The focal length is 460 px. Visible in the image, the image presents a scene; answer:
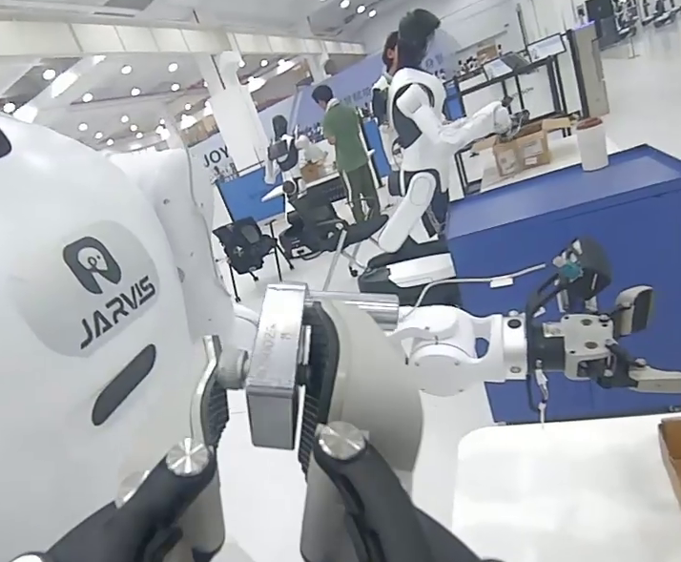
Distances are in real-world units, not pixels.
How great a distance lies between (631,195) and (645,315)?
883 millimetres

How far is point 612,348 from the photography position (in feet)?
1.72

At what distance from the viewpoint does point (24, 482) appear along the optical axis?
0.660 feet

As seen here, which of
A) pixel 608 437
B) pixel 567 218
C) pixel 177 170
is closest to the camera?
pixel 177 170

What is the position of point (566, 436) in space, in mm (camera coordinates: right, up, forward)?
(347, -237, 740)

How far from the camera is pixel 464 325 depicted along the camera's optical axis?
560mm

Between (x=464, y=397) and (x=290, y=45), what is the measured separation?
5367 millimetres

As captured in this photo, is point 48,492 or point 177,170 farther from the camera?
point 177,170

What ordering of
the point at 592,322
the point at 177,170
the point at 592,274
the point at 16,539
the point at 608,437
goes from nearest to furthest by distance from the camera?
the point at 16,539
the point at 177,170
the point at 592,274
the point at 592,322
the point at 608,437

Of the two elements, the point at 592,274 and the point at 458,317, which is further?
the point at 458,317

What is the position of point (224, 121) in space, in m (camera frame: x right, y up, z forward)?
(-1.320, 1.921, 5.559)

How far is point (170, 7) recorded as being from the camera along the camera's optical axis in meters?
5.34

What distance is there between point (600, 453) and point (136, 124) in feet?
19.70

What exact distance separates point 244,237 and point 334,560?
386.7cm

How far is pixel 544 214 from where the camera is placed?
54.72 inches

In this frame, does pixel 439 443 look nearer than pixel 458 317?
No

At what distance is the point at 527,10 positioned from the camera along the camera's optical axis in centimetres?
614.2

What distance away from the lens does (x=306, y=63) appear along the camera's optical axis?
6132mm

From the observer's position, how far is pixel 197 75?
572.2 cm

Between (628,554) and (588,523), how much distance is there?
0.06 metres

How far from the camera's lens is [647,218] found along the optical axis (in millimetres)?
1355

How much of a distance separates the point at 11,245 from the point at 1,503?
0.446 feet

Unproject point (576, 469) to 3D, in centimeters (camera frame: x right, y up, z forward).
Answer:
(33.4, -26.5, 67.6)
